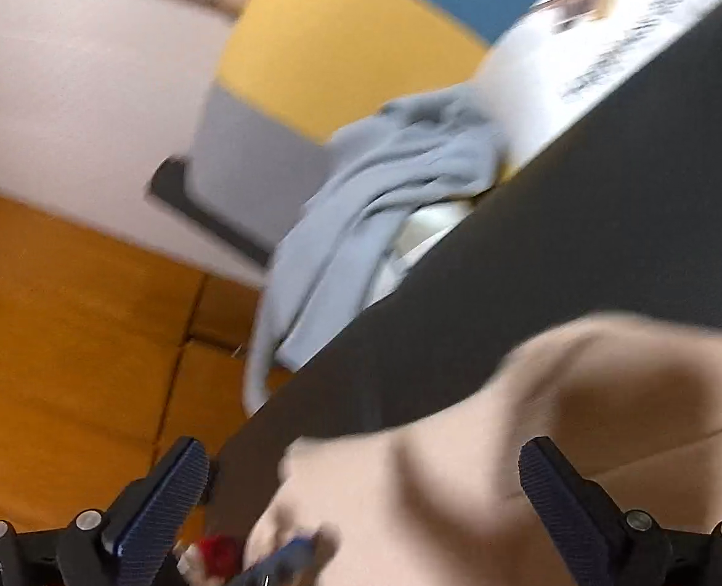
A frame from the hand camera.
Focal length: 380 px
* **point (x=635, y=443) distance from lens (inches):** 4
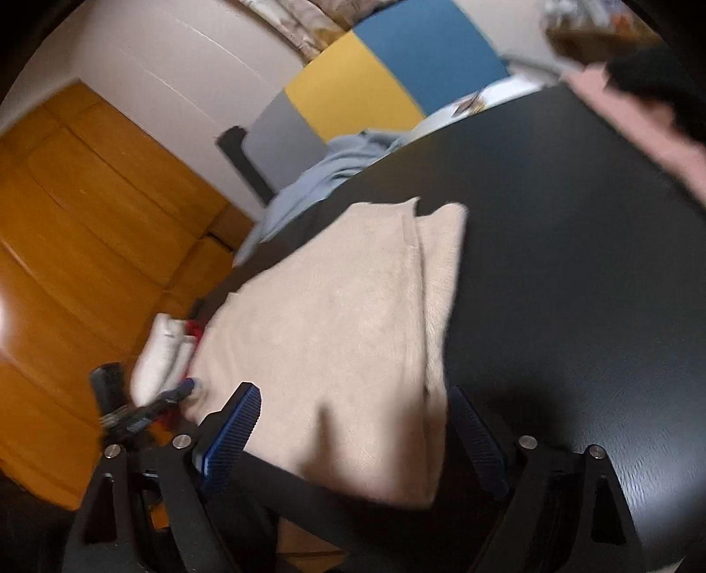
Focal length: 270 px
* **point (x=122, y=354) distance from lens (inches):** 36
